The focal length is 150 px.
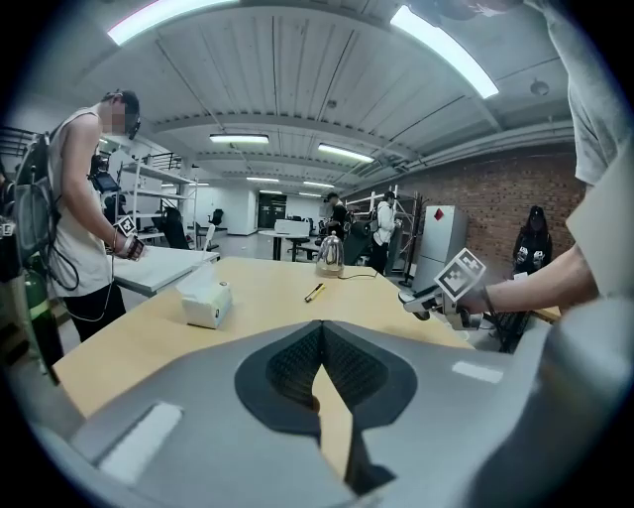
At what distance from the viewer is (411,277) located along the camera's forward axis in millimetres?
2868

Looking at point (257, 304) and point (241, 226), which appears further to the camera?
point (241, 226)

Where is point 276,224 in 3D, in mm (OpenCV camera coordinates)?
(-765, -461, 2614)

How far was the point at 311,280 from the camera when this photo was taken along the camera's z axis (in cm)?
71.1

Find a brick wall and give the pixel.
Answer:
[495, 208]

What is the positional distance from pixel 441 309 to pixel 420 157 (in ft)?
12.064

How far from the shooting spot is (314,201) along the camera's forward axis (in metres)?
4.883

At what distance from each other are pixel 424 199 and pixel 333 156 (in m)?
2.486

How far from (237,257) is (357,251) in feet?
3.016

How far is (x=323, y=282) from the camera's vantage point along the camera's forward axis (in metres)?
0.704

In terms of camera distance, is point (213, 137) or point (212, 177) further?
point (212, 177)

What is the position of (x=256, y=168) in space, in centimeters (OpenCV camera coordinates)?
(-204.0, -264.6, 426.6)

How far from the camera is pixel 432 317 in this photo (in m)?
0.434

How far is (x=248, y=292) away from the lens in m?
0.522

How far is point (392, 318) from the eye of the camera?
439 mm

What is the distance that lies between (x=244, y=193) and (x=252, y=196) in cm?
29.7

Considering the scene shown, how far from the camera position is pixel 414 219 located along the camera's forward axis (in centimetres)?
284.6
